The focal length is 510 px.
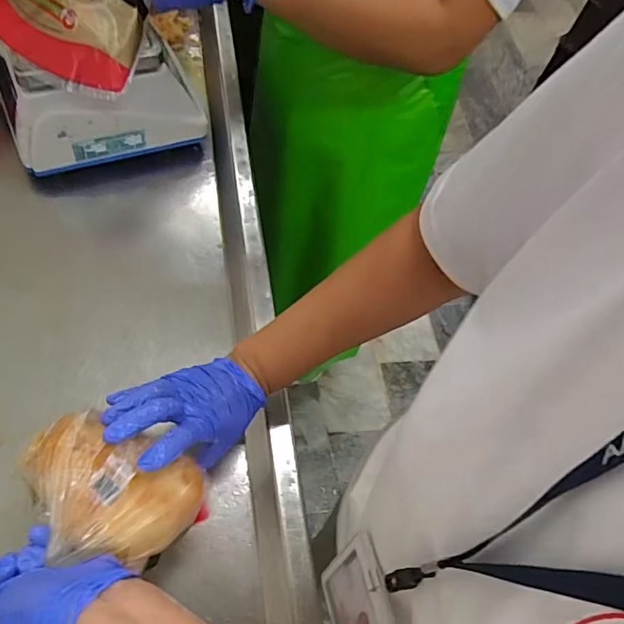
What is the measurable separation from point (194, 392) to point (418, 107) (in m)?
0.54

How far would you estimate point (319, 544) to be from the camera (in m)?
0.74

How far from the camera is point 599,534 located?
183mm

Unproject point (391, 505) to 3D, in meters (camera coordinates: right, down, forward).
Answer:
(0.048, 0.122, 0.315)

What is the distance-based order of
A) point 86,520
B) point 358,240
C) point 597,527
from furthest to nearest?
point 358,240, point 86,520, point 597,527

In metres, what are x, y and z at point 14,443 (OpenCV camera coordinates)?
(-0.327, 0.145, 0.511)

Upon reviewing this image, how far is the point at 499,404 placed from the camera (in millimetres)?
229

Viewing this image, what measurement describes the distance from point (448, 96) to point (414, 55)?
0.19 meters

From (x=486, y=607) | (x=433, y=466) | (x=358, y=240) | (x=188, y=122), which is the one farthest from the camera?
(x=358, y=240)

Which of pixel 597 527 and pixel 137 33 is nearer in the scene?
pixel 597 527

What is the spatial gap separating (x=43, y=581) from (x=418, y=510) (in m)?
0.23

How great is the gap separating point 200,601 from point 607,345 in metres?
0.42

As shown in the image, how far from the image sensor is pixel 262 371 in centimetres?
49.0

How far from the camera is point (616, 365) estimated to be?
199 mm

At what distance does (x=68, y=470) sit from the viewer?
1.157ft

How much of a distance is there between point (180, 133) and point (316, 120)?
20.7 cm

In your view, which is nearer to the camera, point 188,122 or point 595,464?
point 595,464

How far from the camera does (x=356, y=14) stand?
22.50 inches

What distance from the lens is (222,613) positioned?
17.71 inches

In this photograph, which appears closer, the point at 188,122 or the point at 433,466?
the point at 433,466

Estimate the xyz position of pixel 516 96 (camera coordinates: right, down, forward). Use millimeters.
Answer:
(844, -887, 2447)

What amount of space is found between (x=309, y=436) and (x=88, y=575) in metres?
1.12

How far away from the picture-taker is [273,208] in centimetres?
95.3
